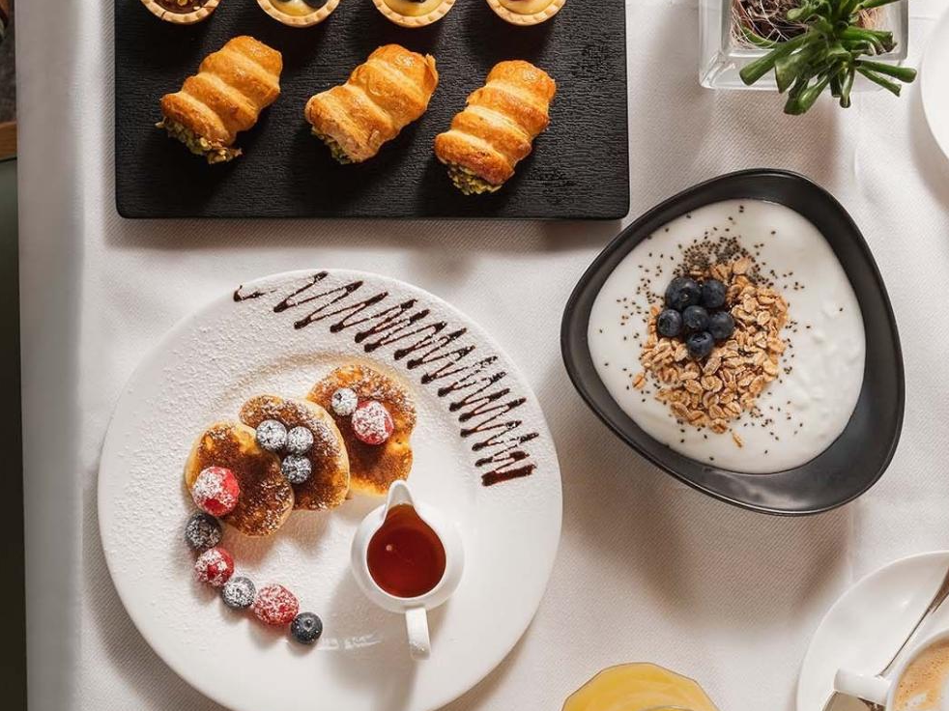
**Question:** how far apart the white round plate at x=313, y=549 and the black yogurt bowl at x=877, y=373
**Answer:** About 326 mm apart.

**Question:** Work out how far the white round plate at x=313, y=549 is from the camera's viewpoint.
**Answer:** 820 mm from the camera.

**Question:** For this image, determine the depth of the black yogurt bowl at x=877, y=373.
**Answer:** Approximately 814 mm.

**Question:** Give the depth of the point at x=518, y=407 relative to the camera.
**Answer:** Looks like 814 mm.

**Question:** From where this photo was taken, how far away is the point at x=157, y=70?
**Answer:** That's 821 mm.

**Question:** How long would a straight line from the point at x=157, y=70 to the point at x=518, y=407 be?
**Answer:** Around 274 mm.

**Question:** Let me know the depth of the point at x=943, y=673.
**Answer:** It's about 798 mm away.

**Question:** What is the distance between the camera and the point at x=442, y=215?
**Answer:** The point at x=442, y=215 sits about 830 mm away.

